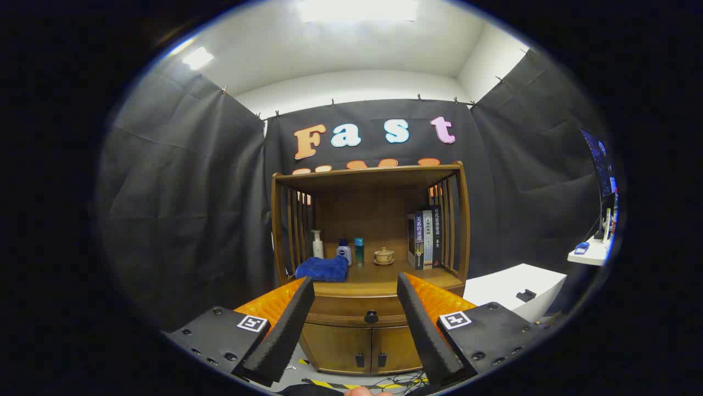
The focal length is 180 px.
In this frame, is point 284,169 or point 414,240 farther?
point 284,169

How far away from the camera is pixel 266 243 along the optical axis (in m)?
1.286

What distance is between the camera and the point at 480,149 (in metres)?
1.220

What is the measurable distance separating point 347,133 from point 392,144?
39.9 centimetres

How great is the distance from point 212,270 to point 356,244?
0.852 meters

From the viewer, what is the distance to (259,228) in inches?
49.52

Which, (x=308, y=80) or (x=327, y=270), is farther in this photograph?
(x=308, y=80)

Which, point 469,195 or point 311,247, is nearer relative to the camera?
point 311,247

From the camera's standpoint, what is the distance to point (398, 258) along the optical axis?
0.837 meters

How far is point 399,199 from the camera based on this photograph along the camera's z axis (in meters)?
0.861

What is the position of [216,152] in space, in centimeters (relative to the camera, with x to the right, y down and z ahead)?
(-93.4, -40.9, 88.4)

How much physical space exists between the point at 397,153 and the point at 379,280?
1107 millimetres

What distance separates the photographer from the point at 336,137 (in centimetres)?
142.9

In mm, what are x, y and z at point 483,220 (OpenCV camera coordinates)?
(995, 134, 1144)

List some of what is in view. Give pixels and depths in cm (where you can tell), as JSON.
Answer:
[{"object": "slim teal bottle", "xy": [358, 251], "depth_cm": 78.3}, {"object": "small lidded tea cup", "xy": [384, 256], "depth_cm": 75.7}, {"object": "white box", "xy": [513, 289]}, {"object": "white pump bottle", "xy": [317, 243], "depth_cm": 79.3}, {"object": "drawer", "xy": [351, 308], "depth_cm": 46.0}, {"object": "blue cloth", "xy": [323, 269], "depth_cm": 57.6}]

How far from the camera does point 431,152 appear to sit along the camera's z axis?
1.291 metres

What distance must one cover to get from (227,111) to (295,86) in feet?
5.231

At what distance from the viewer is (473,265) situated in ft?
3.650
